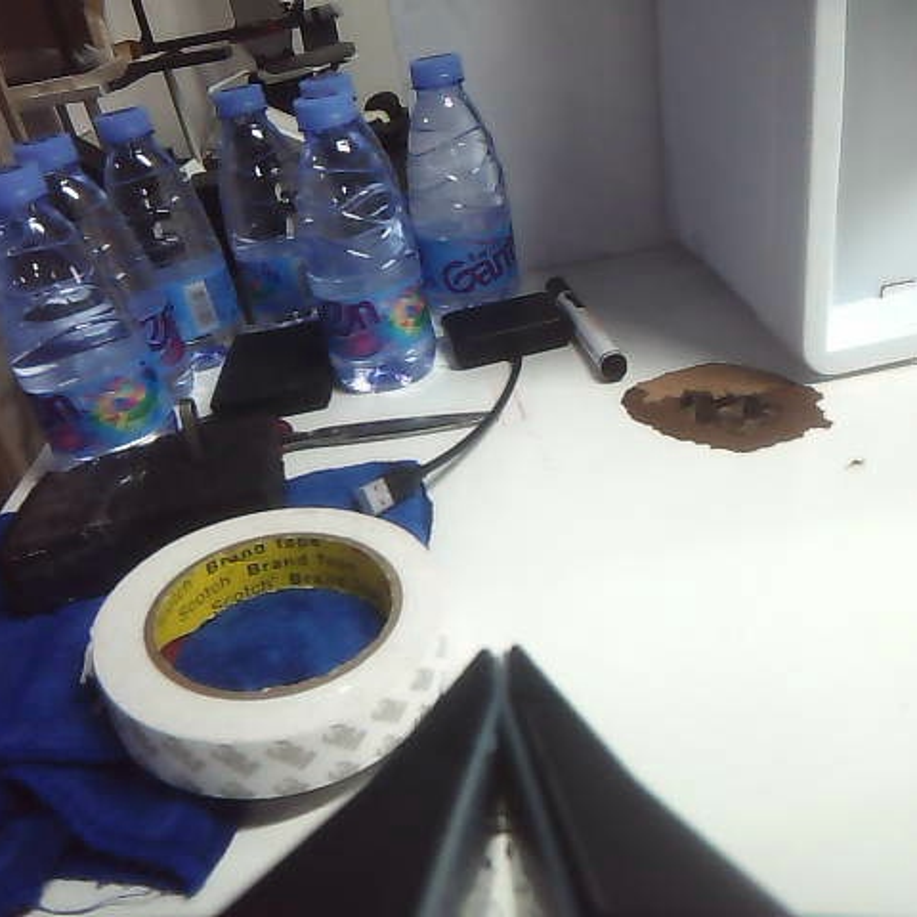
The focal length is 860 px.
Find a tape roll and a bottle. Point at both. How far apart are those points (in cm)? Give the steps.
Tape roll: at (283, 740), depth ≈ 25.4 cm
Bottle: at (81, 358), depth ≈ 44.1 cm
Difference across the image ≈ 20.0 cm
Depth difference = 44.1 − 25.4 = 18.7 cm
Straight-line distance = √(difference across the image² + depth difference²) = √(20.0² + 18.7²) = 27.4 cm
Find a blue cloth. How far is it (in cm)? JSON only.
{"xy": [8, 788], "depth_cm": 28.2}
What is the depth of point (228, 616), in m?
0.33
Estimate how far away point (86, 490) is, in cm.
37.3
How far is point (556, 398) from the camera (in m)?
0.48
